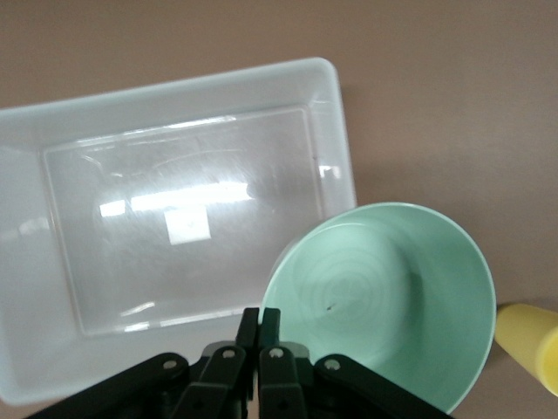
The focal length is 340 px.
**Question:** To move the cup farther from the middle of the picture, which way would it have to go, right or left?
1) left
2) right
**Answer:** 2) right

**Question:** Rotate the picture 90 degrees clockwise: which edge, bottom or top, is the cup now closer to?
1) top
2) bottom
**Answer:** 2) bottom

